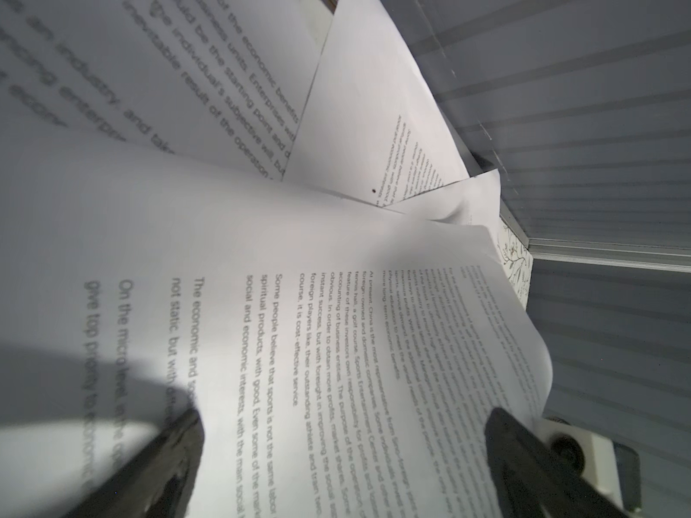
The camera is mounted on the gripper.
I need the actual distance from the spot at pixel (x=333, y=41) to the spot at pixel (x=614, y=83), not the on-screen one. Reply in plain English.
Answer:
About 19.8 centimetres, straight-line.
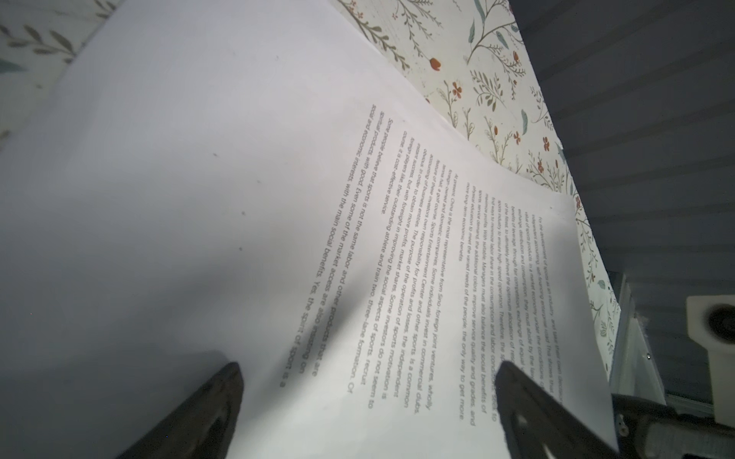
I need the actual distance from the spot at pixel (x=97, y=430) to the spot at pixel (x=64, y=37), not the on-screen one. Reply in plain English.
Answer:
About 11.4 centimetres, straight-line.
